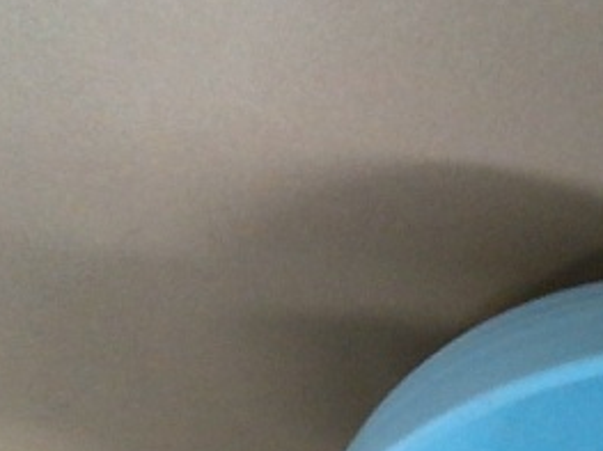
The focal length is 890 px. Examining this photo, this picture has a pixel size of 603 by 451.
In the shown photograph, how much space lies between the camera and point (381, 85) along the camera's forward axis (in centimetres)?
15.6

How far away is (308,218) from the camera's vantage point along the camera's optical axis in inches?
6.68

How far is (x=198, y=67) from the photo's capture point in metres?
0.160

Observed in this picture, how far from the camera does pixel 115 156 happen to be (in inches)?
6.69

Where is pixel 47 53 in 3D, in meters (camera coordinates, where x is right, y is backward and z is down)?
(-0.044, -0.163, -0.030)

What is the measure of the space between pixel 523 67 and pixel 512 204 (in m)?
0.026

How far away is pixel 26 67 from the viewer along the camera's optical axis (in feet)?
0.539

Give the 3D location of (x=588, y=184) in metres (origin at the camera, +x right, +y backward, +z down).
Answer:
(0.051, -0.158, -0.007)

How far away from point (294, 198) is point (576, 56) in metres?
0.056

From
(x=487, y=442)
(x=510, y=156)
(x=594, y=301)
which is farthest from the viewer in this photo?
(x=487, y=442)

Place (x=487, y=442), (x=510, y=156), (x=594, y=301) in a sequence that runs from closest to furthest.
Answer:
1. (x=594, y=301)
2. (x=510, y=156)
3. (x=487, y=442)

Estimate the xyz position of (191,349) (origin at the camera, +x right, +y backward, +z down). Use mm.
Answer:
(-23, -188, 26)

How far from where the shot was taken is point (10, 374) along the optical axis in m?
0.199

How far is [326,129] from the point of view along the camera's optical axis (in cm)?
16.1

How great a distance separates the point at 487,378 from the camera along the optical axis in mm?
125

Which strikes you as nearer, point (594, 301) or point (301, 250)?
point (594, 301)

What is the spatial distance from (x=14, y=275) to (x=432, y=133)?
0.091 meters

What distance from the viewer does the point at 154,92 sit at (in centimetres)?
16.3

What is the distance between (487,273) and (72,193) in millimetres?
81

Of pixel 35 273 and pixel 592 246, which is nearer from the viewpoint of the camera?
pixel 592 246

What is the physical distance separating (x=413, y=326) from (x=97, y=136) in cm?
7.1

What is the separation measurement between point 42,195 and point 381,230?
0.216 feet
